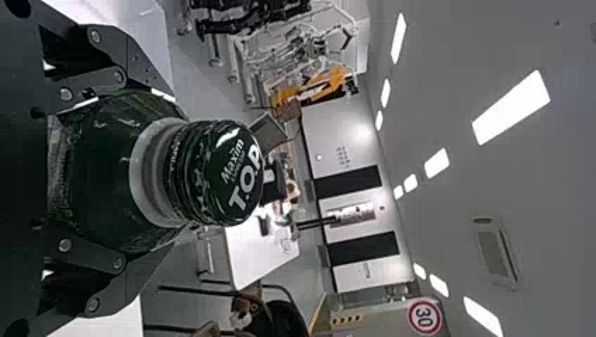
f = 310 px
**Question:** Range to point (186, 164) in m? Roughly is fine. Digits only.
**Answer:** 0.11

**Question:** I'd like the distance from the camera to point (187, 211). [m] Roughly is fine. Digits only.
**Answer:** 0.11

**Question:** What's the depth of point (222, 216) in this frame in m? Roughly is fine. Digits only.
**Answer:** 0.11

**Question:** How far is point (130, 172) from me, looking through this camera in m? Roughly is fine. Digits only.
**Answer:** 0.11

**Question:** Estimate depth: point (191, 208). [m] Roughly is fine. Digits only.
**Answer:** 0.11

**Question:** Are the camera and point (86, 141) separated by more than 0.06 m? Reply YES or NO.
**Answer:** YES

**Question:** Could you estimate how far point (193, 164) is from the camera in m? Roughly is fine. Digits only.
**Answer:** 0.11

**Question:** What is the Euclidean distance between point (86, 141) and point (130, 172) in m? Roughly is fine. Digits only.
**Answer:** 0.02

